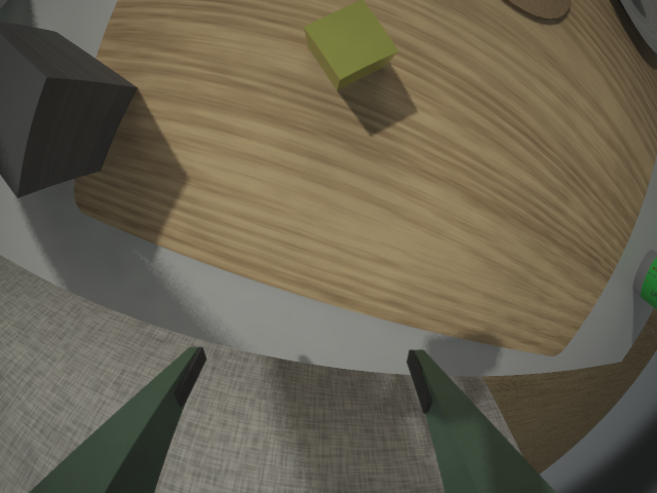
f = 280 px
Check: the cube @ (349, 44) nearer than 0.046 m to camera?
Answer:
nope
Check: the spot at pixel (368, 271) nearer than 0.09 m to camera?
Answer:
nope
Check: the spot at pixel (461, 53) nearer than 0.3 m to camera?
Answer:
yep
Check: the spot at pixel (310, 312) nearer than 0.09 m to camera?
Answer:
nope
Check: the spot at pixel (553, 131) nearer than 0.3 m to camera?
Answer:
yep
